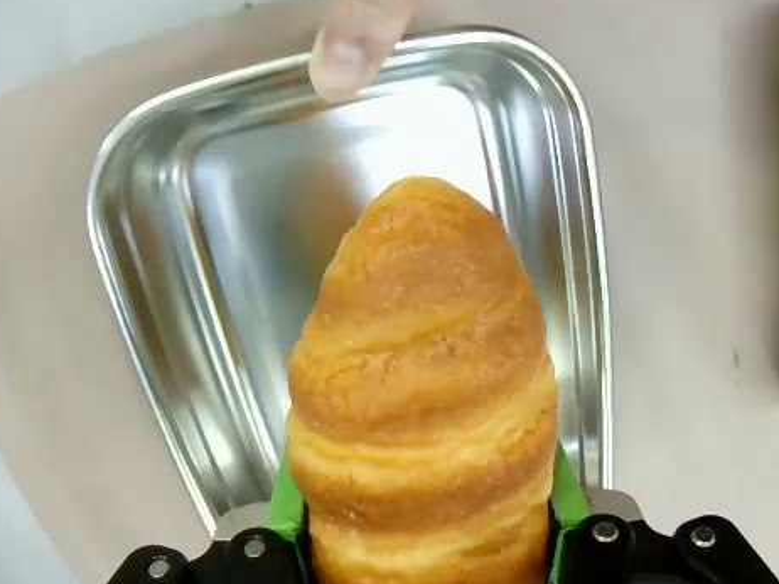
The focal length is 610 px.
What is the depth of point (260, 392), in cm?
21.9
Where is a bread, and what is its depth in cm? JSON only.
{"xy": [422, 421], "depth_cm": 9.7}
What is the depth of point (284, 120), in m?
0.187
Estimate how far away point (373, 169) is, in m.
0.196
